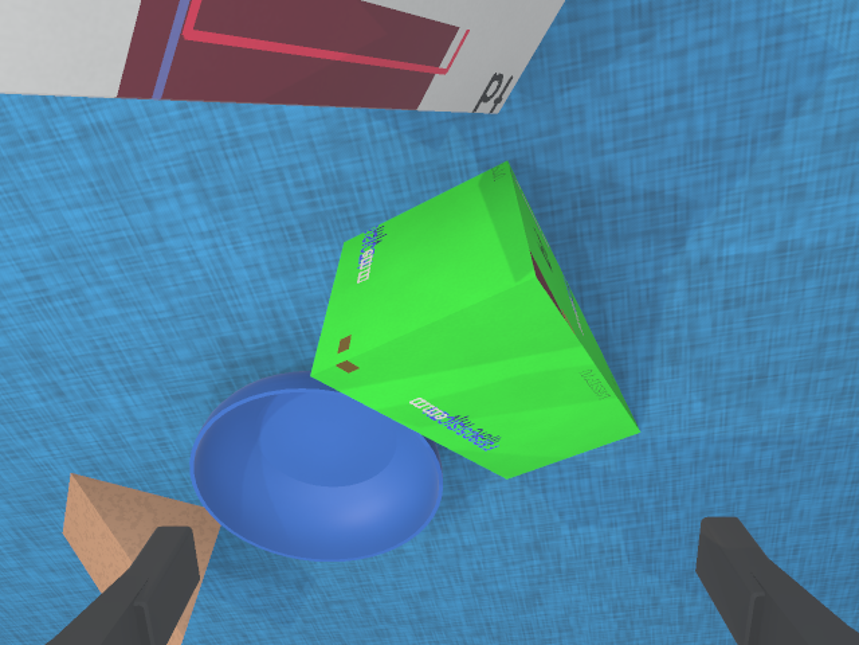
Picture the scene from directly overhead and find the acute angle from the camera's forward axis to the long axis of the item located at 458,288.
29°
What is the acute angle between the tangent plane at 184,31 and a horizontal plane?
56°
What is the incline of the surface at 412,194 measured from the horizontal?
0°
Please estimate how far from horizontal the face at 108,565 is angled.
41°
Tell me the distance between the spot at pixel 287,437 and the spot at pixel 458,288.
13.1 cm
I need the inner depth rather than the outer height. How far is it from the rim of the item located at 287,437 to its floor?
2.3 cm
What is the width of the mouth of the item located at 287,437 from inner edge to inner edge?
8.8 cm
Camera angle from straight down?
35°
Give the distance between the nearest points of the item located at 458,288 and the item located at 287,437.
0.6 cm
